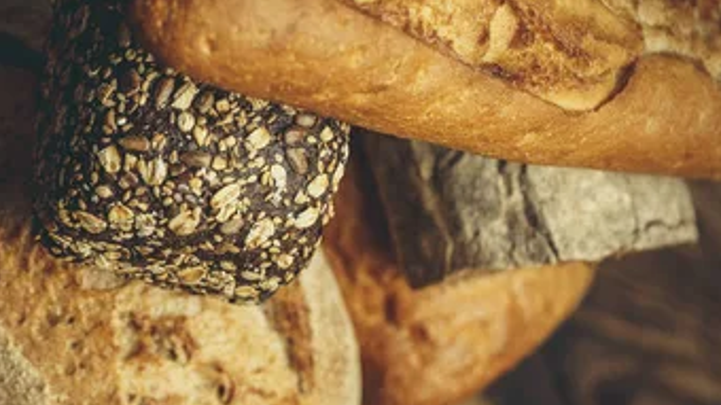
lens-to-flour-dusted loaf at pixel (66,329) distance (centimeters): 53
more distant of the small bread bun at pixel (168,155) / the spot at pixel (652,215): spot at pixel (652,215)
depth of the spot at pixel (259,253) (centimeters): 48
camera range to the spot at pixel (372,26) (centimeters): 42
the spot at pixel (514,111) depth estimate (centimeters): 46
